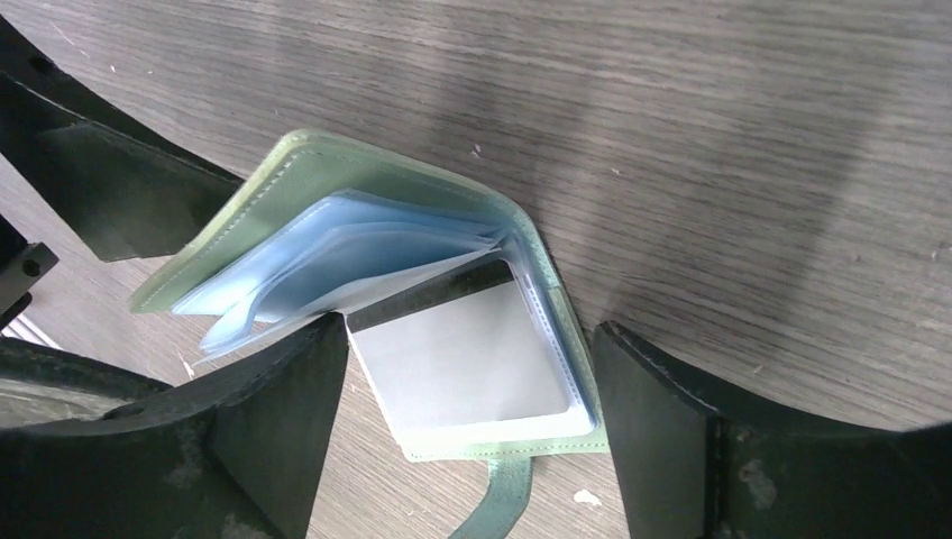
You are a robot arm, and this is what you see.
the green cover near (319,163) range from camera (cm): 9.9
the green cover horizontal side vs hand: left
